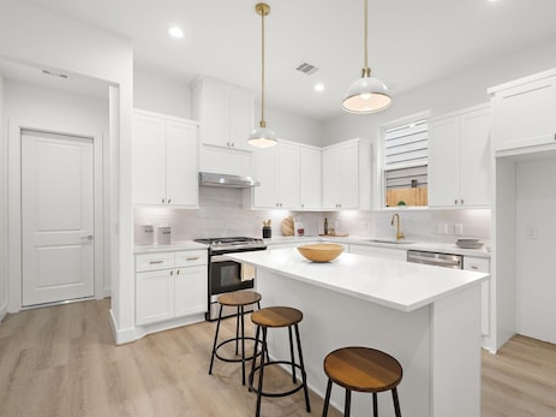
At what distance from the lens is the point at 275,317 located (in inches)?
81.7

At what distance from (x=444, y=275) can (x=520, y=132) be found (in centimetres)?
180

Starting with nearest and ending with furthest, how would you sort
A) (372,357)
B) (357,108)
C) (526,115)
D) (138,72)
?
(372,357) < (357,108) < (526,115) < (138,72)

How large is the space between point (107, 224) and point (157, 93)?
83.0 inches

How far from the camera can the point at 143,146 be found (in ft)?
12.0

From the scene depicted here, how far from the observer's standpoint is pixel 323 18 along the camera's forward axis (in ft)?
9.06

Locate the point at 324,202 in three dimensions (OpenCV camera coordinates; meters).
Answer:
(0.84, -0.10, 5.21)

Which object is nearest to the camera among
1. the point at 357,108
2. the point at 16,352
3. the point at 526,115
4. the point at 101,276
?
the point at 357,108

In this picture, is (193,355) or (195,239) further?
(195,239)

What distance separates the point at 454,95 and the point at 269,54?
233 cm

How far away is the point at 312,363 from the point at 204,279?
1.91 meters

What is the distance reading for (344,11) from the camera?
2.64 meters

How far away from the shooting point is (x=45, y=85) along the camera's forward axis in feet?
14.8

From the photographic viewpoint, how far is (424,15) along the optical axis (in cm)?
259

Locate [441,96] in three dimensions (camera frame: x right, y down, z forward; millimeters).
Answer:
(2152, -1463, 3800)

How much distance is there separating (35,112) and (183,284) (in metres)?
3.14

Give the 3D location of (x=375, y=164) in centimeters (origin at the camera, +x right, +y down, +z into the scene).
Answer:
(156, -70, 469)

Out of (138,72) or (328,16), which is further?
(138,72)

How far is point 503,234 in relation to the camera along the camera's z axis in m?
2.75

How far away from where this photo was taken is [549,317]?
2.74 m

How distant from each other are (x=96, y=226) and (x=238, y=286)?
8.03 ft

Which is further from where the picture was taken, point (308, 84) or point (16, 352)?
point (308, 84)

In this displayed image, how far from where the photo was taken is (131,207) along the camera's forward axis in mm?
3326
